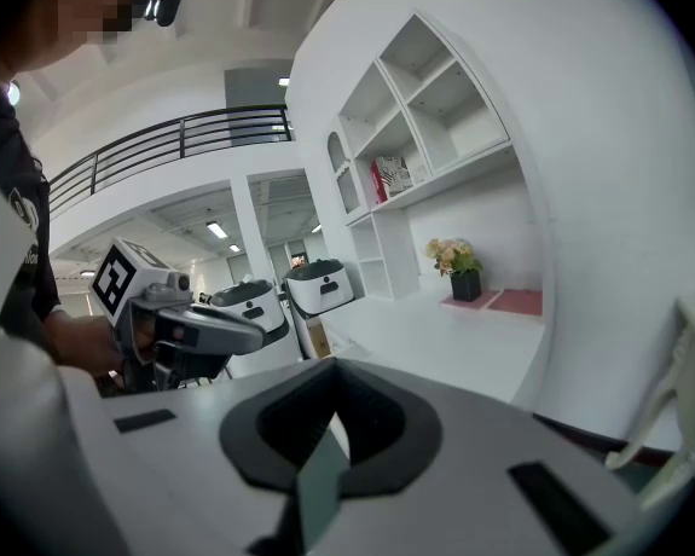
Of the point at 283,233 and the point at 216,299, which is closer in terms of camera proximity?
the point at 216,299

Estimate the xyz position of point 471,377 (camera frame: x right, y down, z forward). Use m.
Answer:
(0.287, 0.230, 0.346)

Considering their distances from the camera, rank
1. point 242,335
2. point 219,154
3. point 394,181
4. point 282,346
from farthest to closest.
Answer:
point 219,154, point 282,346, point 394,181, point 242,335

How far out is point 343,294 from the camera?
1.624m

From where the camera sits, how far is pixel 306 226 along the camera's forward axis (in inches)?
168.79

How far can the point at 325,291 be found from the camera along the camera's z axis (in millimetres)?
1543

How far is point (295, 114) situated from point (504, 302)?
2.963 meters

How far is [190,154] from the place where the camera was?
1661mm

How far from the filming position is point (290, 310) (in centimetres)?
174.6

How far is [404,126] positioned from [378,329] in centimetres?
92.4

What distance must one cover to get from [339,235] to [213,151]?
1943 millimetres

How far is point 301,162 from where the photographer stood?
86.37 inches

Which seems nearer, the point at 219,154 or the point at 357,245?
the point at 357,245

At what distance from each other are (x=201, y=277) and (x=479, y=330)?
5.292 meters

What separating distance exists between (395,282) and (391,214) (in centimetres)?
39.1

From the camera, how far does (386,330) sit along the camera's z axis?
2.347ft

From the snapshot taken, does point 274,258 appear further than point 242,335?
Yes

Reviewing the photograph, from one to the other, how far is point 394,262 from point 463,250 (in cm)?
49.2

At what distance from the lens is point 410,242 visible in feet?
3.503

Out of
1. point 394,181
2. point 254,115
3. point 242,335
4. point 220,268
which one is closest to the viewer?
point 242,335

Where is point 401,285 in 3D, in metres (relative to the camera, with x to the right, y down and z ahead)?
(0.317, 0.047, 1.039)

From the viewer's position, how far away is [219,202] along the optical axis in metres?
2.583

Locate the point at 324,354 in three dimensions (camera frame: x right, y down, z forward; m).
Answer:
(-0.164, 0.557, 1.259)
